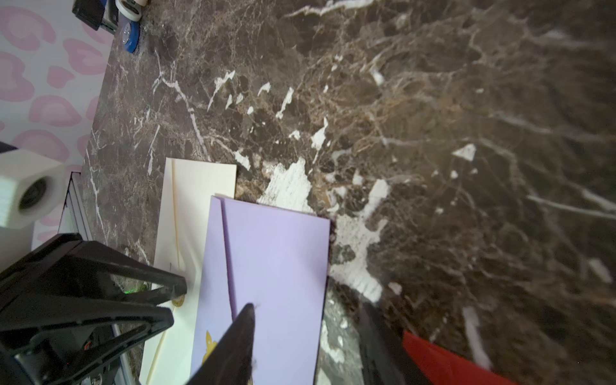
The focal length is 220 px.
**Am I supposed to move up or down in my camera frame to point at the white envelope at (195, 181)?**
up

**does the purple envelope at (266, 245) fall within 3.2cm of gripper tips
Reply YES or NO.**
NO

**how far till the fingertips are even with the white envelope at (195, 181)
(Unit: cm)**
11.4cm

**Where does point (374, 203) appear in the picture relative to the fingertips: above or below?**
above

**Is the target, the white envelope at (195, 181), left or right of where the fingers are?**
left

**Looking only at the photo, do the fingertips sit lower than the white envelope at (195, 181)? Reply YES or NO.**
YES

